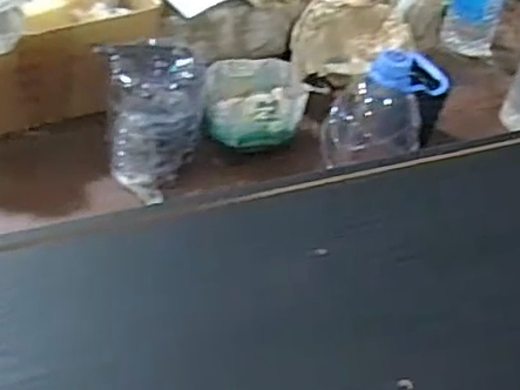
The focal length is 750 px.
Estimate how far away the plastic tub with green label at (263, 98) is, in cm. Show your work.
Edge pixels: (205, 97), (308, 97)
Actual size ~ 10.7 cm
Apparent size = 308 - 205 = 103 px
Depth = focal length * actual size / apparent size = 750 * 10.7 / 103 = 77.9 cm
